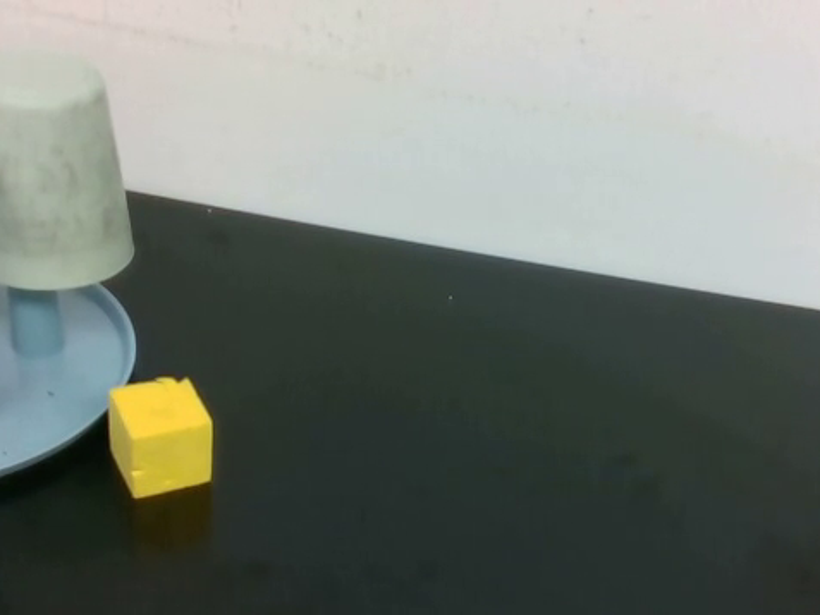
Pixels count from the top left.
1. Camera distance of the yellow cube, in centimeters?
36.2 cm.
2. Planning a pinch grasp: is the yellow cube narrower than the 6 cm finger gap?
Yep.
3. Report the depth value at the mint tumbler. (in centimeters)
35.0 cm.
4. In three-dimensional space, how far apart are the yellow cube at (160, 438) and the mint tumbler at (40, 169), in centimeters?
9.8 cm.
